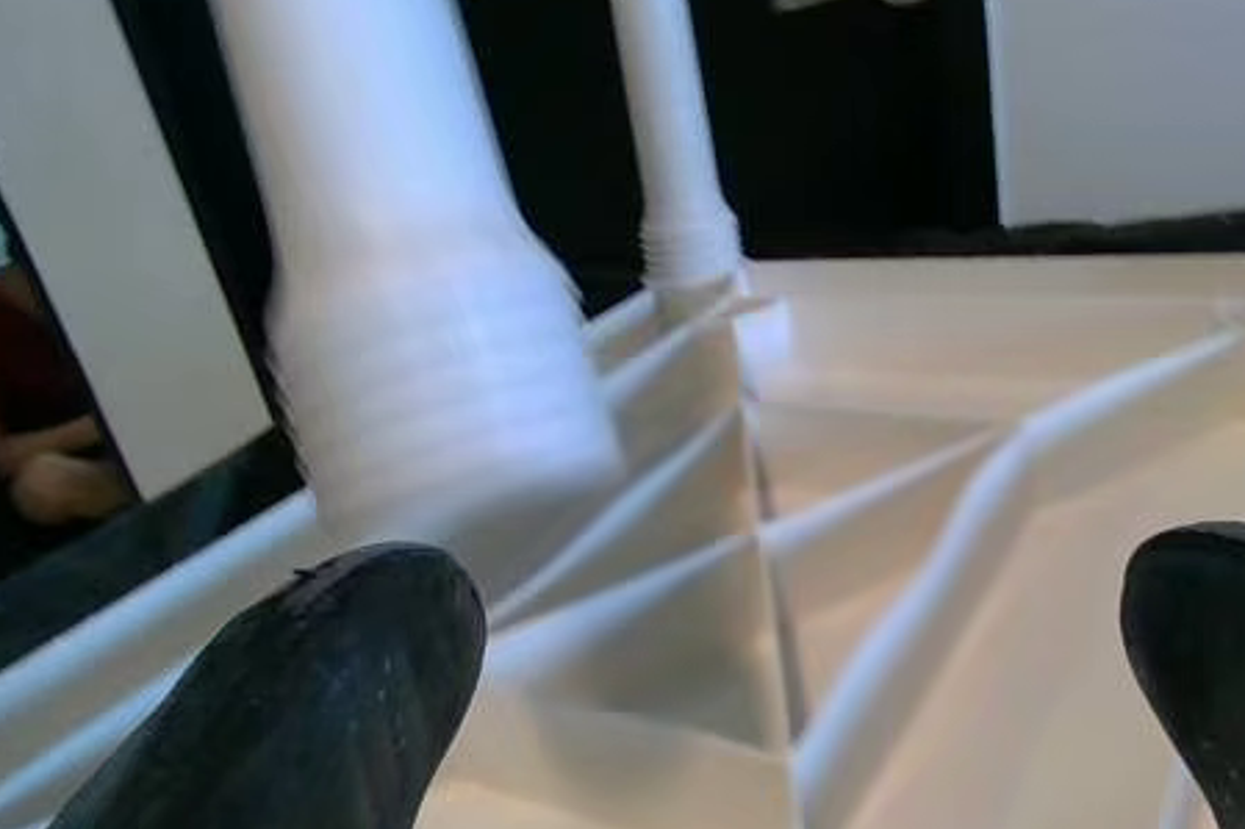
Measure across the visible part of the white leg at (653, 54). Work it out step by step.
True size ≈ 3.7 cm
Endpoints: (621, 59), (695, 48)
Size in the image = √((695 − 621)² + (59 − 48)²) = 75 px
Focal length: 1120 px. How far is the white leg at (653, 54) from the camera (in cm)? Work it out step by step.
Depth = focal length × true size / size in the image = 1120 × 3.7 / 75 = 55.3 cm
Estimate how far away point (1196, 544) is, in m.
0.092
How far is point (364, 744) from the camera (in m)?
0.076
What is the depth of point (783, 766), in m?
0.224
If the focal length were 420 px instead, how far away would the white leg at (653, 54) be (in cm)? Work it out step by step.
Depth = focal length × true size / size in the image = 420 × 3.7 / 75 = 20.7 cm
